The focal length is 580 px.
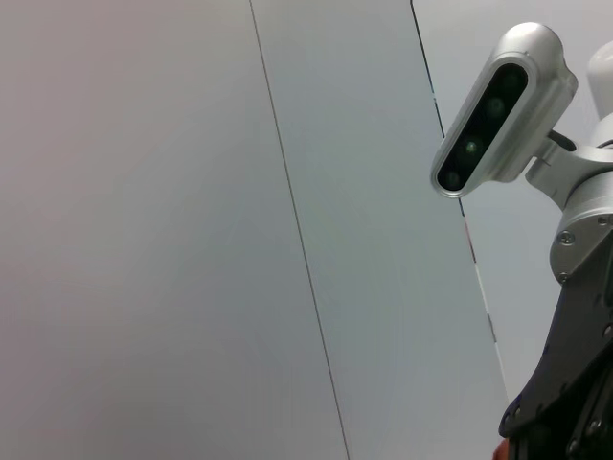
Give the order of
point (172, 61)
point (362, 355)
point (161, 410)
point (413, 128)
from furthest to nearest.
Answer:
point (413, 128)
point (362, 355)
point (172, 61)
point (161, 410)

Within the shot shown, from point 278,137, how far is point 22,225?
296 millimetres

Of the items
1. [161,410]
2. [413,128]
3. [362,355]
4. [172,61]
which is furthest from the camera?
[413,128]

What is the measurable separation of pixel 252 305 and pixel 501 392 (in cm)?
50.4

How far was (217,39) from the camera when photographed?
601 mm

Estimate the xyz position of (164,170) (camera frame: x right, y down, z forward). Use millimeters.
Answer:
(-121, -56, 519)

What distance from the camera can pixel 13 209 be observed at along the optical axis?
1.377 ft

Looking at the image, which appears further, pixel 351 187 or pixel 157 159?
pixel 351 187

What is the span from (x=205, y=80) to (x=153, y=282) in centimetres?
21.3

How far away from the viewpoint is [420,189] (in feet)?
2.755

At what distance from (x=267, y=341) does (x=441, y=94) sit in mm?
522

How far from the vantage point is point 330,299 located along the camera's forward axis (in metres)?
0.645

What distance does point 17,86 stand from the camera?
1.444 ft

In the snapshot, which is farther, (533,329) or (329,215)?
(533,329)

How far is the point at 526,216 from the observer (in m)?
0.869

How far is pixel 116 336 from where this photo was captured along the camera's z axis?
453mm

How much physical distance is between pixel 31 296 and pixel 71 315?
0.104 feet

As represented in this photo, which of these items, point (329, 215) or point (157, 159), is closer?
point (157, 159)

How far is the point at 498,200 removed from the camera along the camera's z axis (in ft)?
2.923

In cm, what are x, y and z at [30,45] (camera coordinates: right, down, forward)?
(-20.8, -14.4, 45.4)

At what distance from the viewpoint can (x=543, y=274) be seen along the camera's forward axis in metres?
0.860

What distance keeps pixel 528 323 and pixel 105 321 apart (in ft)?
2.136

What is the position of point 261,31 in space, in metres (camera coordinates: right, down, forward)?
(-0.044, -0.225, 0.654)
